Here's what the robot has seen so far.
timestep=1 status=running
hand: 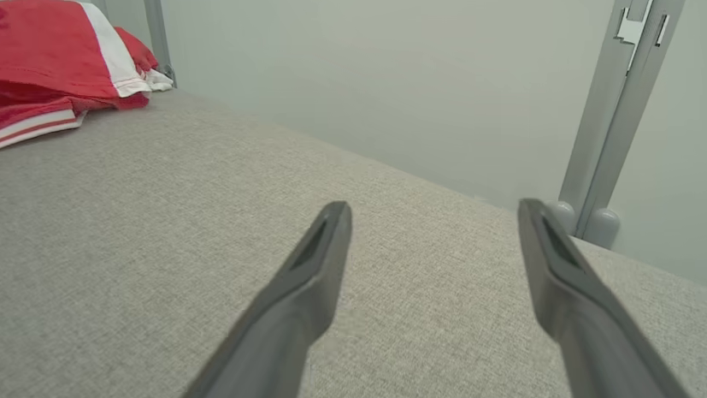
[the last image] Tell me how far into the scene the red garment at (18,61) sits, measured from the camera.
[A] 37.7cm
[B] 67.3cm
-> [A]
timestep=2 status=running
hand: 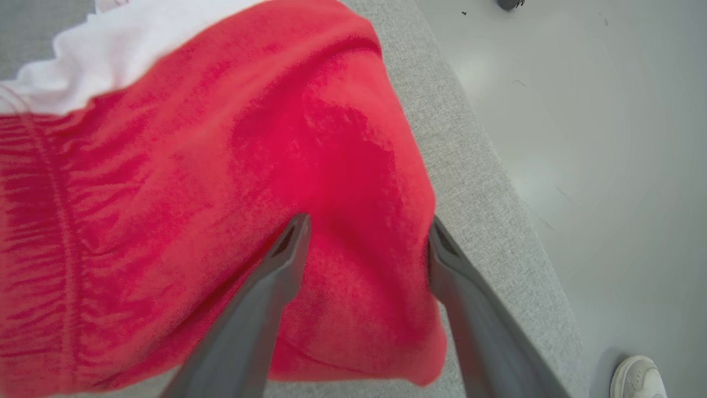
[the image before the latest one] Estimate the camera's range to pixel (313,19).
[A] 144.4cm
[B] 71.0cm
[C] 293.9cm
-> [B]
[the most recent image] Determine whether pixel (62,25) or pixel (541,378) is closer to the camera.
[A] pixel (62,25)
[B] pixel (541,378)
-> [B]
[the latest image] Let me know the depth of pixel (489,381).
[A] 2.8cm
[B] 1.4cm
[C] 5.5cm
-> [C]
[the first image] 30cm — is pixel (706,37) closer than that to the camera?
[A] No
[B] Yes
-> [A]
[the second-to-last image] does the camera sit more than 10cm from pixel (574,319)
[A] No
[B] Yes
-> [A]
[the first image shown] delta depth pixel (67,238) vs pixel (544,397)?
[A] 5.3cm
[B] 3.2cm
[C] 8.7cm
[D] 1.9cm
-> [C]
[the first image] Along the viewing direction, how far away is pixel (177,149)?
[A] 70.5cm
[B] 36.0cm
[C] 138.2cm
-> [B]
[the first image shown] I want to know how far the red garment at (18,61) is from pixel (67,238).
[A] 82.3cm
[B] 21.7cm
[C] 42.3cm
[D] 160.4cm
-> [B]
